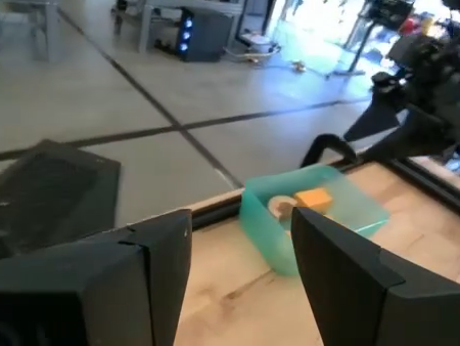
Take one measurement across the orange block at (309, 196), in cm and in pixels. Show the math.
True size ≈ 5.2 cm
Endpoints: (298, 192), (330, 203)
Apparent size = √((330 − 298)² + (203 − 192)²) = 34 px
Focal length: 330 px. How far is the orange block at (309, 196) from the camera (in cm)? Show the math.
Distance from the camera = focal length × true size / apparent size = 330 × 5.2 / 34 = 50.5 cm
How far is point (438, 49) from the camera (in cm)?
34.2
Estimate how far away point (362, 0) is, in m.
4.024
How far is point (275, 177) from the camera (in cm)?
49.3
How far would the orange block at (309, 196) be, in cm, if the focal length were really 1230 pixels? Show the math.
Distance from the camera = focal length × true size / apparent size = 1230 × 5.2 / 34 = 188.1 cm
